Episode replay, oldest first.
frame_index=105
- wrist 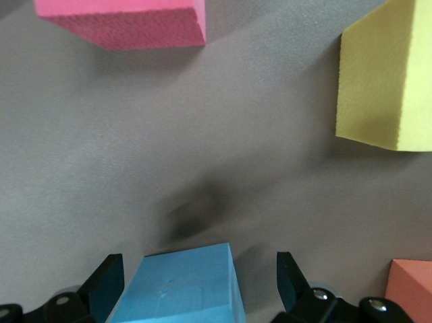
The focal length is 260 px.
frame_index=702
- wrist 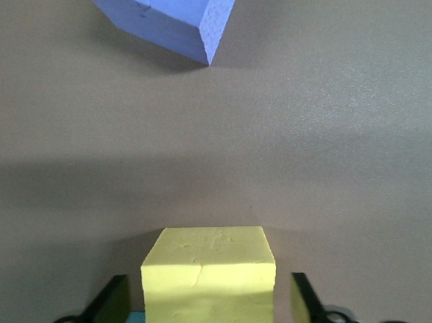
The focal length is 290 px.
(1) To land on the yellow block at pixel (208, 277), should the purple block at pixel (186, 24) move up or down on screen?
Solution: down
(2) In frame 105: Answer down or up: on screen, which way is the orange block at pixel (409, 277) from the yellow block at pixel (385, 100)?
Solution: down
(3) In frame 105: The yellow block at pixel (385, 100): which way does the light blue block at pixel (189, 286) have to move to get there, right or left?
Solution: right
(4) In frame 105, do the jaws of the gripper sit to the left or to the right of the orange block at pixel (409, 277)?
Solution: left
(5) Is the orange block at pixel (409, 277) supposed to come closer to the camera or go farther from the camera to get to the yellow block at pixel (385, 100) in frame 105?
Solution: closer
